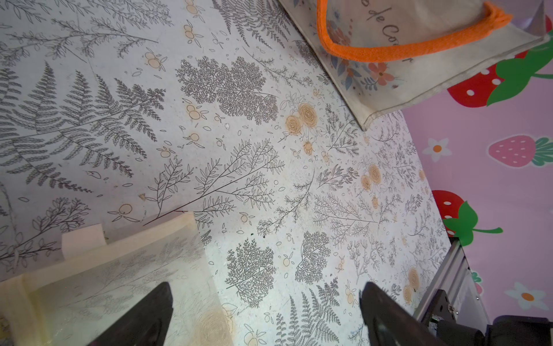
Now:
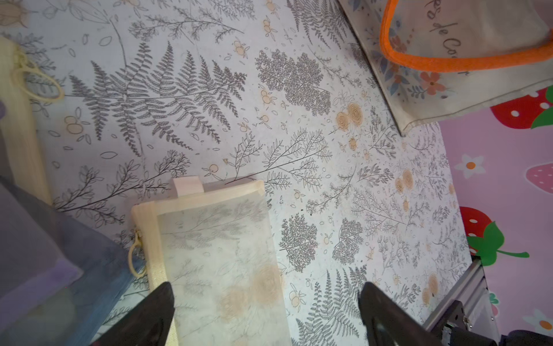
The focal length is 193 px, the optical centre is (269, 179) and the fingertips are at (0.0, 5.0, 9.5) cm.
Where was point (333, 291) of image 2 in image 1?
[299, 318]
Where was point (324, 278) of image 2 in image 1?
[287, 306]
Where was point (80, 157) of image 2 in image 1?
out of view
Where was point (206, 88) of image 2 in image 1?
[108, 113]
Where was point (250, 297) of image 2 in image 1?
out of view
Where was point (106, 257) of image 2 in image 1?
out of view
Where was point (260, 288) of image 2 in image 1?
[203, 341]
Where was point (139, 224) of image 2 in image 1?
[3, 311]
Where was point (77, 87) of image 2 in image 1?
out of view
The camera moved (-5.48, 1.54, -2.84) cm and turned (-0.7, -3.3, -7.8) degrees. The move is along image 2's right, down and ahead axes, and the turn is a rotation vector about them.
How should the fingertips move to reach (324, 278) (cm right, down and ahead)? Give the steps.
Match in image 1: (287, 306)
Lens distortion: small
Without the rotation = (287, 306) rotated by (0.7, 3.3, 7.8) degrees = (281, 305)
Shift in x = 281 − 324 = -43 px
Pixels from centre = 281 − 269 = 12 px
Depth = (focal length × move right − pixels from centre × move ahead) ÷ shift = (193 × (-5.48) − 12 × (-2.84)) ÷ (-43) = (-1057.64 − (-34.08)) ÷ (-43) = -1023.56 ÷ (-43) = 23.8 cm
Right of the camera ≈ 6.7 cm
Down from the camera ≈ 11.4 cm
From the fingertips = (right, down, depth) − fingertips = (6.7, 11.4, 23.8) − (0.0, 5.0, 9.5) = (6.7, 6.4, 14.3) cm
Would closing now pinch that exact spot? no
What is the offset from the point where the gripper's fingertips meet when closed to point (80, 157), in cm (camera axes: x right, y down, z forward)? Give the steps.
Match in image 1: out of view, so can't triangulate
Depth ≈ 14.5 cm
Right of the camera = (x − centre x) × depth ÷ focal length = (80 − 269) × 14.5 ÷ 193 = -14.2 cm
Down from the camera = (y − centre y) × depth ÷ focal length = (157 − 179) × 14.5 ÷ 193 = -1.7 cm
From the fingertips = (right, down, depth) − fingertips = (-14.2, -1.7, 14.5) − (0.0, 5.0, 9.5) = (-14.2, -6.7, 5.0) cm
Would closing now pinch that exact spot? no
